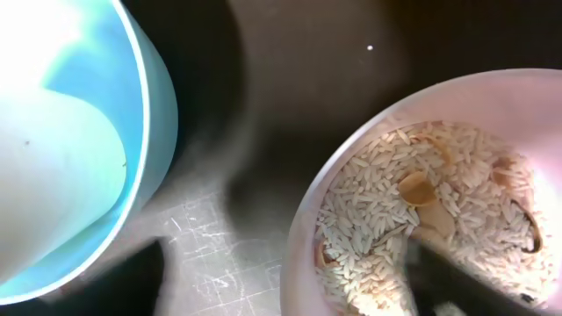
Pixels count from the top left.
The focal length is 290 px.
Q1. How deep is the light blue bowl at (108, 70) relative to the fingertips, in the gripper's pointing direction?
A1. Around 0.058 metres forward.

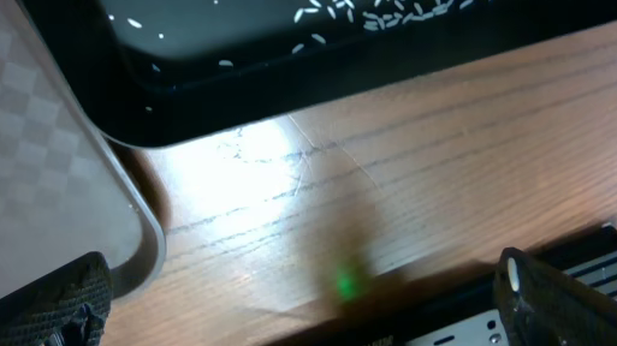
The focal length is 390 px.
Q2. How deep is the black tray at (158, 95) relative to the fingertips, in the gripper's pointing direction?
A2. Around 0.106 metres forward.

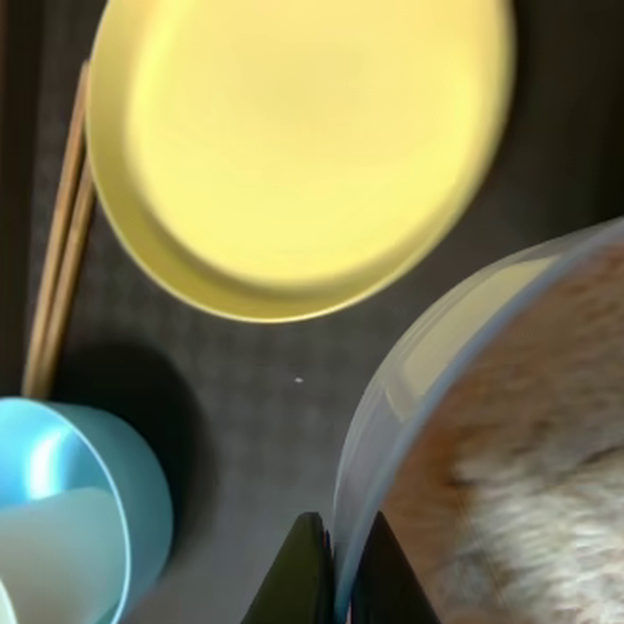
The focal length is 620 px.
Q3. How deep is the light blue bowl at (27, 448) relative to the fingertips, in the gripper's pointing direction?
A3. Around 0.191 metres forward.

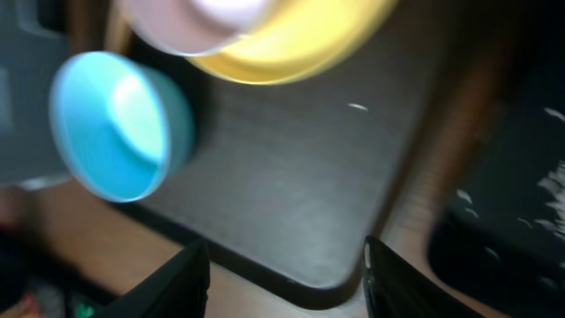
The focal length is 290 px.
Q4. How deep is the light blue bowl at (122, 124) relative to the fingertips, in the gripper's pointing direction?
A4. Around 0.196 metres forward.

